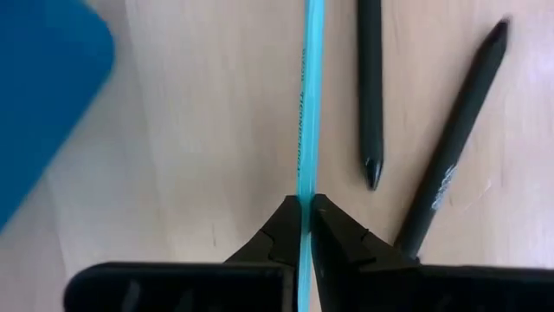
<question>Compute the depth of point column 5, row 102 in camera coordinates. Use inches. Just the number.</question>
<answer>4.7</answer>
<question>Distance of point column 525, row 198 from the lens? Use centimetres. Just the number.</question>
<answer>12.4</answer>
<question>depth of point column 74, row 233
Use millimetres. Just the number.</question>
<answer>126</answer>
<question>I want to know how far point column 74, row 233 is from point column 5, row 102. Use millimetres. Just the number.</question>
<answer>63</answer>
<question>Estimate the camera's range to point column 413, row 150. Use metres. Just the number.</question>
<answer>0.123</answer>
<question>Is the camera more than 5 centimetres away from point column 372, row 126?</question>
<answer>yes</answer>
